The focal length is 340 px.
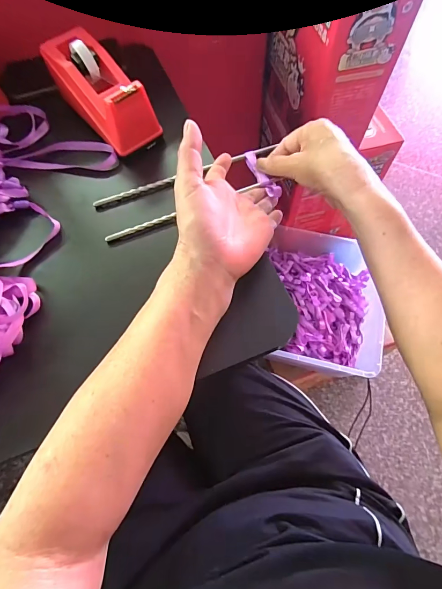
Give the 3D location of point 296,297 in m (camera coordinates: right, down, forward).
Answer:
(0.165, 0.006, 0.741)

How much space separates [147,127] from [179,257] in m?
0.212

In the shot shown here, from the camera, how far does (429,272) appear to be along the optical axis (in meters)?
0.286

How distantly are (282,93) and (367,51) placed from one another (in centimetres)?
18.7

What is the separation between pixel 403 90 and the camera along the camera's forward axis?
1.718 metres

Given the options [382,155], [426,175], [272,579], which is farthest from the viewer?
[426,175]

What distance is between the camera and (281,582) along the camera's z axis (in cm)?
25.9

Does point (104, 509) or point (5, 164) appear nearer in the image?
point (104, 509)

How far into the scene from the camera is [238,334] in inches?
12.65

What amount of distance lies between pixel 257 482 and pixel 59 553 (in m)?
0.292

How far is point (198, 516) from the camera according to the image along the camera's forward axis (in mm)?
434

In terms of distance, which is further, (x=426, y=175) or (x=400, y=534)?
(x=426, y=175)

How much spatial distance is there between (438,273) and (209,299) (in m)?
0.194

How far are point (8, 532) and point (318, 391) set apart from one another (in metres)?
0.942

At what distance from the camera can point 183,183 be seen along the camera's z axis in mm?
269

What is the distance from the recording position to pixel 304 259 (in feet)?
2.634

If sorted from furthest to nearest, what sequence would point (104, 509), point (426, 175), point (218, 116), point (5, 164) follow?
point (426, 175), point (218, 116), point (5, 164), point (104, 509)

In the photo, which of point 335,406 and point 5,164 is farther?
point 335,406

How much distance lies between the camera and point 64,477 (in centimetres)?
21.3

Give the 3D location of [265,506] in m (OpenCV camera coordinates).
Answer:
(0.050, 0.240, 0.383)

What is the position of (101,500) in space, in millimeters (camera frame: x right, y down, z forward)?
(-76, 131, 215)

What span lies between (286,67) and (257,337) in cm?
49.7

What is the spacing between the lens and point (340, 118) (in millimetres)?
521
